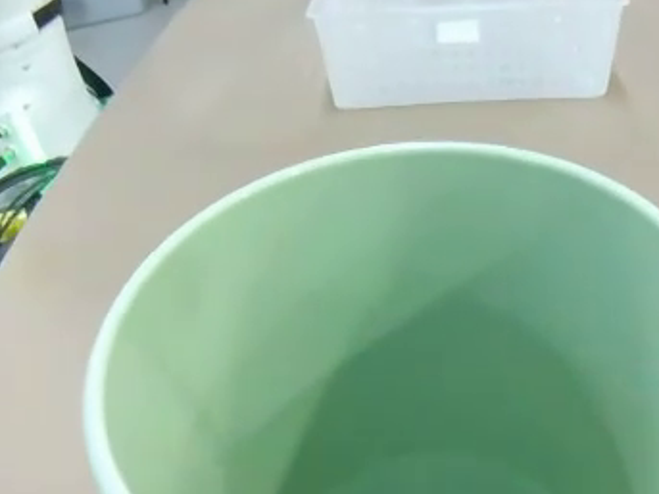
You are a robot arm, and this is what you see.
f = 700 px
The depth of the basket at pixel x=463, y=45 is 445 millimetres.
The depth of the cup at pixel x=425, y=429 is 155 millimetres.
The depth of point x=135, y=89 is 586 millimetres.
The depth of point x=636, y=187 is 370 millimetres.
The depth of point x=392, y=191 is 131 millimetres.
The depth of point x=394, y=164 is 129 millimetres.
